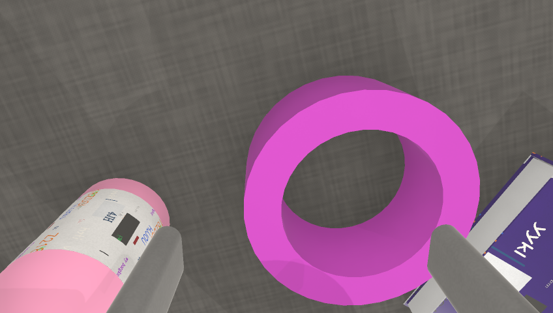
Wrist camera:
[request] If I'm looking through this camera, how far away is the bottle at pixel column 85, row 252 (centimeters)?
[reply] Around 14.9 centimeters.
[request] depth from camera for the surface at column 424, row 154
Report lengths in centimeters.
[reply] I'd estimate 17.5 centimeters.
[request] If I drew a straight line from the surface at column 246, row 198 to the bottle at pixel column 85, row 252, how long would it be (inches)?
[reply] That's roughly 2.7 inches.
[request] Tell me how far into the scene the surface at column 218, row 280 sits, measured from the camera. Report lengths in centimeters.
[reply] Roughly 24.0 centimeters.
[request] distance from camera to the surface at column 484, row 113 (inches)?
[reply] Roughly 8.4 inches.
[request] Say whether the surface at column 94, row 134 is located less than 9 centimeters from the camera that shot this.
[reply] nope
